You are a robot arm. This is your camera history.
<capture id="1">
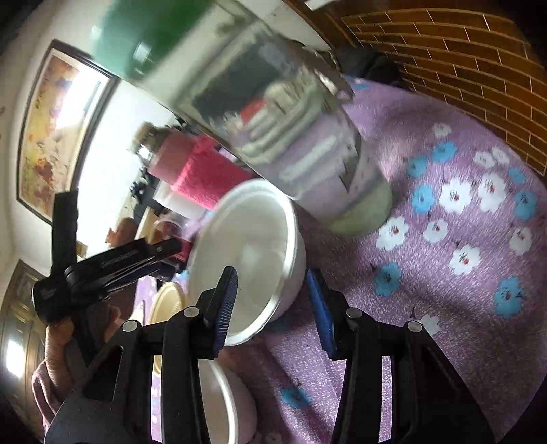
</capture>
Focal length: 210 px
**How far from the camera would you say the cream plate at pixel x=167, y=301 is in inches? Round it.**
12 in

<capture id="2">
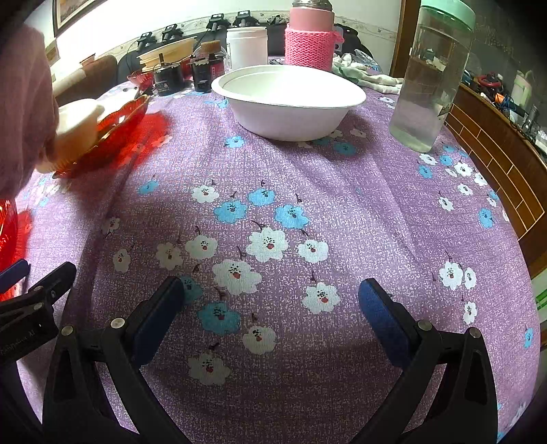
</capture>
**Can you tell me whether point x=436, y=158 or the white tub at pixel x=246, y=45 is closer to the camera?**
Point x=436, y=158

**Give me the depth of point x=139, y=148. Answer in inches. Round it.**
8 in

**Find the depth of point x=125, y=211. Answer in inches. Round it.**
6 in

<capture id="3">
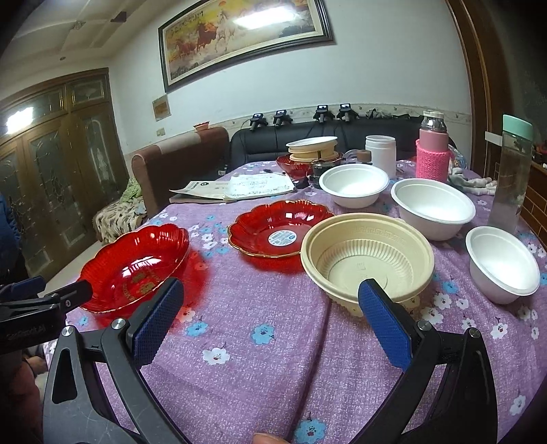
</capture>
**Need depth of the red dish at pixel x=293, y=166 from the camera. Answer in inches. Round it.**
21 in

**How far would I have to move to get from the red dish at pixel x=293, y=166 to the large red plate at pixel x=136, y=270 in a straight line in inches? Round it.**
17 in

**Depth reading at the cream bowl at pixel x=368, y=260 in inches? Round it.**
10 in

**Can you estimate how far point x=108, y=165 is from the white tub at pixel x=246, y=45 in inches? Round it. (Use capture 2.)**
13 in

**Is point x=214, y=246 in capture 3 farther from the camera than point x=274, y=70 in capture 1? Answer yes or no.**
Yes

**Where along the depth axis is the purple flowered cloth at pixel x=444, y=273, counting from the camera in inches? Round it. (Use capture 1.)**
4 in

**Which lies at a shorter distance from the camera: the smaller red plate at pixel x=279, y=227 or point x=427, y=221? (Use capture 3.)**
Point x=427, y=221

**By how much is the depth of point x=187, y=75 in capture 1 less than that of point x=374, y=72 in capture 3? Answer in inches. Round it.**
44 in

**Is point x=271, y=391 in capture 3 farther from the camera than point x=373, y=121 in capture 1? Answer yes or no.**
No

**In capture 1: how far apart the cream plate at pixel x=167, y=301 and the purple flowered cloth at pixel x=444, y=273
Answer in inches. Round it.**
14 in

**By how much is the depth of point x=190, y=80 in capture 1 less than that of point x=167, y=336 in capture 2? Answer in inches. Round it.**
1 in

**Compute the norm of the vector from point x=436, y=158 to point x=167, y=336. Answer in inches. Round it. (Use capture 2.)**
13 in

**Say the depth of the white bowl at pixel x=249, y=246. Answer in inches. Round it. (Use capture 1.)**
9 in

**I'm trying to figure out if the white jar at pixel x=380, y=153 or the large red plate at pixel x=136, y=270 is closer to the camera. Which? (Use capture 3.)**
The large red plate

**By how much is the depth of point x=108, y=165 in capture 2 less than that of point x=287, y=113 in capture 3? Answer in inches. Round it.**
56 in

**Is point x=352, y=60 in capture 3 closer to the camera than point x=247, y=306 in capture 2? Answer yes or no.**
No

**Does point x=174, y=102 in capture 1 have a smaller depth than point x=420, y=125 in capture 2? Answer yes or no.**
Yes

